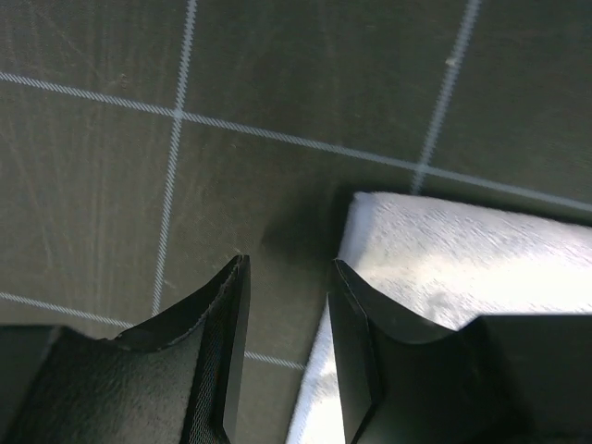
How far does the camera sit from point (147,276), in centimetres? Around 17.5 cm.
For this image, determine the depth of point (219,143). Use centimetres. Around 15.4 cm.
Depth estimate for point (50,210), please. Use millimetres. Around 170 mm.
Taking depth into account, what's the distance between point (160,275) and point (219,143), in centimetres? Around 7.0 cm.
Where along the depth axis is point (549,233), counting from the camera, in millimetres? Around 149 mm.
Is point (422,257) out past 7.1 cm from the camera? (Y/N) Y.
